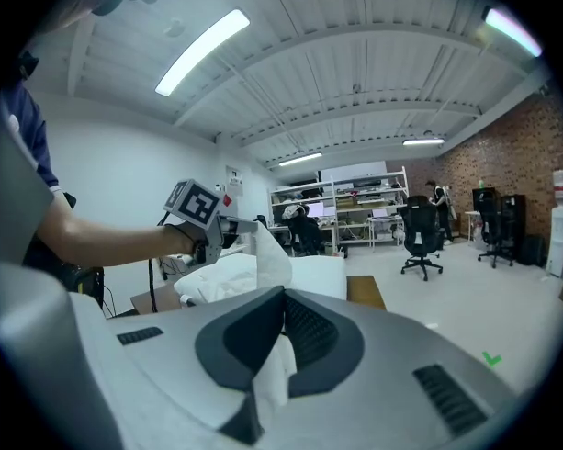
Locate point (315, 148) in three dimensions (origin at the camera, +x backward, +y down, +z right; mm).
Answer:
(-3545, -2187, 972)

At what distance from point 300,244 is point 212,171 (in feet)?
7.13

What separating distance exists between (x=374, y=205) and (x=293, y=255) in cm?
237.9

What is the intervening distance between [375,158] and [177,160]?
4.76 m

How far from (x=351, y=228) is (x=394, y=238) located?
1.19 m

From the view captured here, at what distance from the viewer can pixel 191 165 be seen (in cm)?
195.4

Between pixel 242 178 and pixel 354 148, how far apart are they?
10.011 ft

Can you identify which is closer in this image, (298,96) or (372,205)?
(298,96)

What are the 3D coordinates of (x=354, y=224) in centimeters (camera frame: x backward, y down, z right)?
(-339.0, -0.6, 194.7)

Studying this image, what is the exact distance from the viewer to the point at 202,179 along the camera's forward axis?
2.16 metres

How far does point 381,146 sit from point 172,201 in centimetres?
484.4

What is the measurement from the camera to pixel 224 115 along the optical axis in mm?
1883

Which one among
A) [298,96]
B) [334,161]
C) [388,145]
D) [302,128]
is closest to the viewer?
[298,96]

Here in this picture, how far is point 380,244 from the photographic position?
315.6 cm

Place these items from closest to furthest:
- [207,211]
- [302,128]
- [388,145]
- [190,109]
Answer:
[207,211], [190,109], [302,128], [388,145]

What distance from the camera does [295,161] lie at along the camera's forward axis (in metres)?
3.37

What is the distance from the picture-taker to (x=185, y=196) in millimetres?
175

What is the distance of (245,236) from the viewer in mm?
2889

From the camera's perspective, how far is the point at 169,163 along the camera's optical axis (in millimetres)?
1606

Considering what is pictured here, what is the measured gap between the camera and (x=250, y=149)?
319.8 centimetres

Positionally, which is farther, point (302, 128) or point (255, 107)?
point (302, 128)

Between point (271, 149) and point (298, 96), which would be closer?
point (298, 96)

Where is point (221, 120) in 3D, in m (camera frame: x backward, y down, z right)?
(-2.005, -1.883, -1.083)
